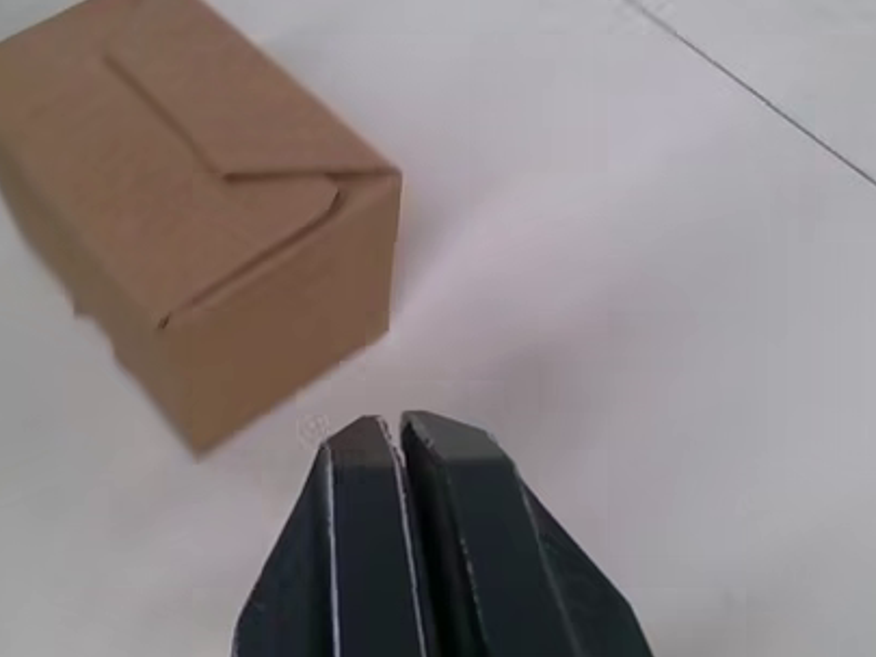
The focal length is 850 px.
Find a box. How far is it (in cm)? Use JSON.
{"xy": [213, 219], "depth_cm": 17.8}
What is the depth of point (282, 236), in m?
0.176
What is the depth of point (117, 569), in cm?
20.7
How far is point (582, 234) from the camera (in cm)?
25.0
